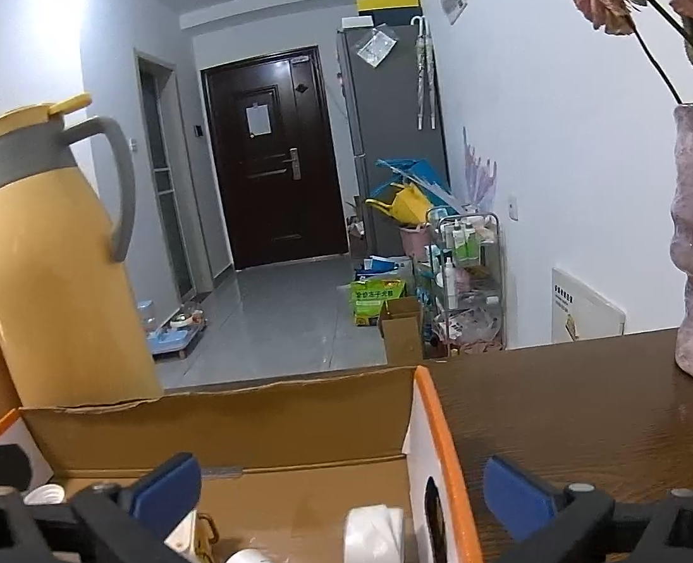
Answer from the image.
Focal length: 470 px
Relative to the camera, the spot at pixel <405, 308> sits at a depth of 2.156 metres.
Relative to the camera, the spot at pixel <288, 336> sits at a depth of 2.870 metres.
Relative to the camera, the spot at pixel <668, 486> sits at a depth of 0.228 metres.
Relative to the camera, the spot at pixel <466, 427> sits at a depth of 0.337 metres.
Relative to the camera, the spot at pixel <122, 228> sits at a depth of 0.355 metres.
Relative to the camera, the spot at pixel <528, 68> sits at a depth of 1.262 metres.
